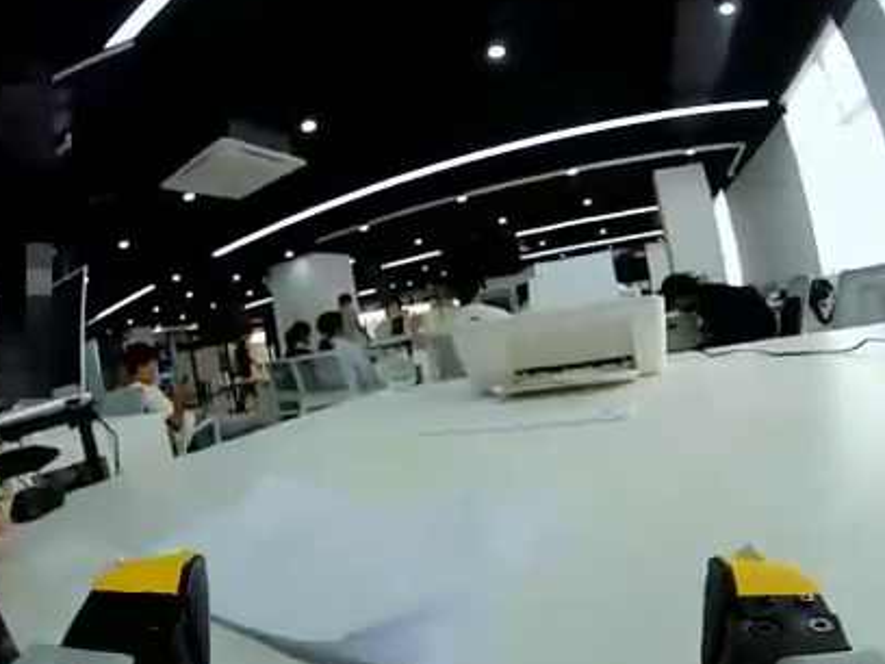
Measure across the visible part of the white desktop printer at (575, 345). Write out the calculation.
Real size ~ 40.0 cm
Endpoints: (461, 359), (664, 335)
Size in pixels = sqrt((664 - 461)**2 + (359 - 335)**2) = 204 px
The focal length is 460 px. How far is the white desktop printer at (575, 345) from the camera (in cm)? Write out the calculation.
Depth = focal length * real size / size in pixels = 460 * 40.0 / 204 = 90.2 cm
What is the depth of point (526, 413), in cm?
67.5
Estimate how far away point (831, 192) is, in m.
2.701
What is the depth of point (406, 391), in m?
1.212
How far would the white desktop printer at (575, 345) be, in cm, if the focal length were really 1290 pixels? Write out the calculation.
Depth = focal length * real size / size in pixels = 1290 * 40.0 / 204 = 252.9 cm
